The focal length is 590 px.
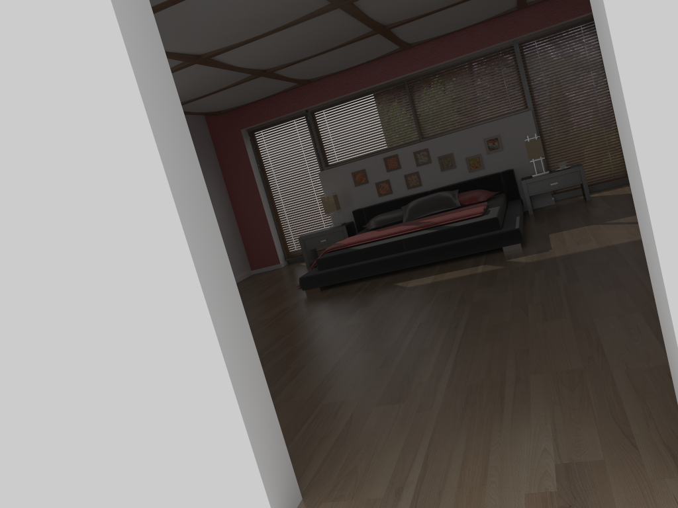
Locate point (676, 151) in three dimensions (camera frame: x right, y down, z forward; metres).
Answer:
(0.75, -0.23, 1.30)

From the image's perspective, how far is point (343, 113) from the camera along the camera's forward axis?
26.9ft

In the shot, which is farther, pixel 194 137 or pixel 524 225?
pixel 194 137

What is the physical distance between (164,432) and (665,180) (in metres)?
1.60

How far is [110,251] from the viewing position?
5.95 feet

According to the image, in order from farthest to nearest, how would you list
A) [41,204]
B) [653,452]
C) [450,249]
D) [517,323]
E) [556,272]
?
[450,249] > [556,272] > [517,323] > [41,204] > [653,452]

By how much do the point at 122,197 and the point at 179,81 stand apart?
14.0ft

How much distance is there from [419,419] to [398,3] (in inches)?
154

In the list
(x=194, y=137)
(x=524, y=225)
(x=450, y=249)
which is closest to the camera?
(x=450, y=249)

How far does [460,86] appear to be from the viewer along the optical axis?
7677 millimetres

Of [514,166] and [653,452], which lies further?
[514,166]

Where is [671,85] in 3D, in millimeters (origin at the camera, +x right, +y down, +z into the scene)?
(726, -368, 1281)

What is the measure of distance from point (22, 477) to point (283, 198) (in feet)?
22.3

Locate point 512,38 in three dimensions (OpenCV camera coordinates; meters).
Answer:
(2.13, -2.65, 7.20)

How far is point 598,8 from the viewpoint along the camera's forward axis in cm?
137

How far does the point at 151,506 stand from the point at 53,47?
1.49 meters

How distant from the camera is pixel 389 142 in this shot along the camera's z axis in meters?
8.08

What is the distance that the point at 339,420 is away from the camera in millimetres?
2600

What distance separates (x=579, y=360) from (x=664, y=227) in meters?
1.31

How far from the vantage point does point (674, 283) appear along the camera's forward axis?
4.46 ft

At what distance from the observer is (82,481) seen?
6.71 ft

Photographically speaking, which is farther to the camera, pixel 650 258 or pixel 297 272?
pixel 297 272

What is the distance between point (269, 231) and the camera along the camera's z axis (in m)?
8.71
